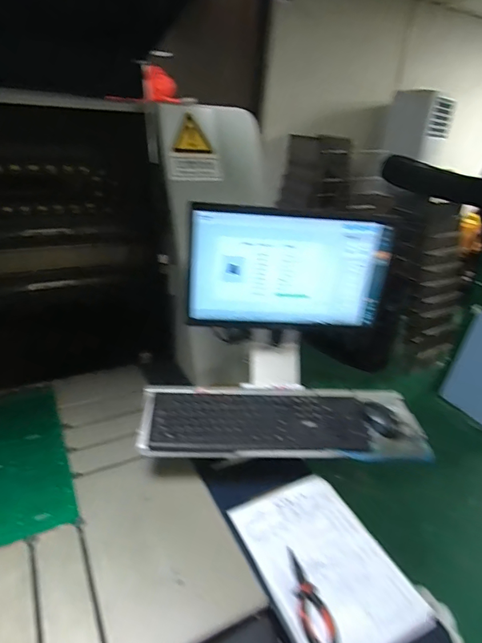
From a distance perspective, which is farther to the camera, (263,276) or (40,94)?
(40,94)

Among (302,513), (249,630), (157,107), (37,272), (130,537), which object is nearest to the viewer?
(249,630)

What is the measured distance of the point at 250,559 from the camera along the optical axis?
2.346 feet

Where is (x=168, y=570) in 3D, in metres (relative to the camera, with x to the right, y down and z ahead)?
(-0.118, 0.406, 0.676)

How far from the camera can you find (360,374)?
2.640 meters

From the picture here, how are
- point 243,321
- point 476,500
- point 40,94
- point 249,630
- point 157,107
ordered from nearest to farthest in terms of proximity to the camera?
point 249,630 → point 243,321 → point 157,107 → point 40,94 → point 476,500

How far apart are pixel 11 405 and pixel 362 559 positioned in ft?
2.779

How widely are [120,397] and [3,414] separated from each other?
0.268 metres

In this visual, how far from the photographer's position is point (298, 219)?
0.838 m

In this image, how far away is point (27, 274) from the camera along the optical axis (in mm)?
1354

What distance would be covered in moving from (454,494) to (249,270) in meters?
1.587

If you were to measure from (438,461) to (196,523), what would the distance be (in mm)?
1619

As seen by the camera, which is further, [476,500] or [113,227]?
[476,500]

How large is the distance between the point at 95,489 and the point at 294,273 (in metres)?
0.595

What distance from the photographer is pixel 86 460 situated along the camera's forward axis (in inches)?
34.29

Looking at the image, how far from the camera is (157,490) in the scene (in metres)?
0.817

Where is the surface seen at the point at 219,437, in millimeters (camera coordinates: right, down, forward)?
(-43, 229, 818)

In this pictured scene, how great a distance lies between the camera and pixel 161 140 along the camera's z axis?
108.5 centimetres

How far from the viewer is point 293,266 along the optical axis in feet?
2.896

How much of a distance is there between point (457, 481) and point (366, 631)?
1.481 metres

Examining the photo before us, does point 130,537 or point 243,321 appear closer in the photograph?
point 130,537

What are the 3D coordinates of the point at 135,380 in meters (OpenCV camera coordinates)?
(-0.280, 0.155, 1.099)

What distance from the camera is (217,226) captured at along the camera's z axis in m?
0.826
